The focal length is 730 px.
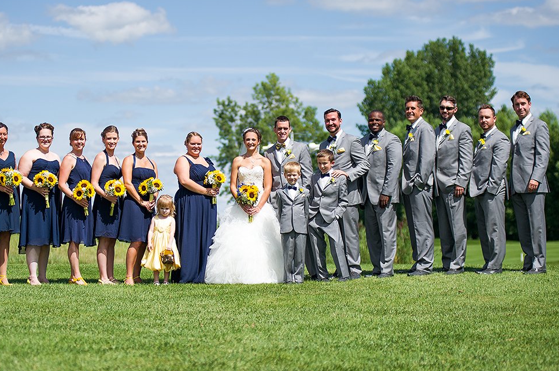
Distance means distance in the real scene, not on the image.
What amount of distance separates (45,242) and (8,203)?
0.79m

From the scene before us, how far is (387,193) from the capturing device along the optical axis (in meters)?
11.7

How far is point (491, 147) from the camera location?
1180cm

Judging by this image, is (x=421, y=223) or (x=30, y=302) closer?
(x=30, y=302)

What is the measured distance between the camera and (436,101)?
62142mm

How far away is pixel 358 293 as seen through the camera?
9.76m

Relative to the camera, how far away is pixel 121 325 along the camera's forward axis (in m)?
7.44

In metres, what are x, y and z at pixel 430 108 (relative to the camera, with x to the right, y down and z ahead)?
(12.63, -6.46, 61.41)

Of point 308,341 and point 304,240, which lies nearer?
point 308,341

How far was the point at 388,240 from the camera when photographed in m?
11.8

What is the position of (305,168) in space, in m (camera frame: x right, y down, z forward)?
(0.41, -0.26, 11.53)

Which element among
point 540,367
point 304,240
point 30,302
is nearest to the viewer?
point 540,367

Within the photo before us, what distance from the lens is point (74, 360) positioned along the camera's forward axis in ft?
19.3

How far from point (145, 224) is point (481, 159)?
17.9 ft

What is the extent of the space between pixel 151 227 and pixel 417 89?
5233 centimetres

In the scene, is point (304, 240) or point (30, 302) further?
point (304, 240)

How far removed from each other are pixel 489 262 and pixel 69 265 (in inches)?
366

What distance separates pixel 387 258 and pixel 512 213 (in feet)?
87.3

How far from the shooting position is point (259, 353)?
630cm

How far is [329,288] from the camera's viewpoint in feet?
33.4

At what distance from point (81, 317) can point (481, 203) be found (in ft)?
22.6

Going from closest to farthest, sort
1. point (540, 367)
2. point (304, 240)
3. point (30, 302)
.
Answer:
point (540, 367), point (30, 302), point (304, 240)

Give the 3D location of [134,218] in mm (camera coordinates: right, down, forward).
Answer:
(-2242, 509, 11234)
